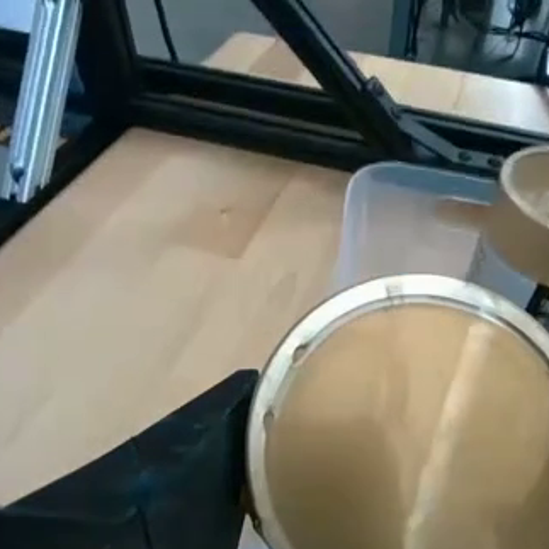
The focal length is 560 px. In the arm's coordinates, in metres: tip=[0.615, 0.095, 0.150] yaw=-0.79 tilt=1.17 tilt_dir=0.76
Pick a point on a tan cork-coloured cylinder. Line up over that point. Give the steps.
Tan cork-coloured cylinder: pixel (417, 446)
Where the gripper would land: (410, 400)
Offset right in the picture ~ -0.001 m
Offset up in the picture ~ -0.016 m
Picture right, in the arm's axes = (cos(yaw), sin(yaw)) = (cos(-0.79), sin(-0.79)) = (0.704, -0.710)
Picture up, in the arm's axes = (-sin(yaw), cos(yaw)) = (0.710, 0.704)
Move = offset right * picture right + offset up * picture up = -0.001 * (0.704, -0.710) + (-0.016) * (0.710, 0.704) = (-0.012, -0.011) m
New position = tip + move = (0.615, 0.095) + (-0.012, -0.011) = (0.603, 0.084) m
Length of the move = sqrt((-0.012)**2 + (-0.011)**2) = 0.016 m
Lined up before the move (within 0.02 m)? 0.016 < 0.02, so yes
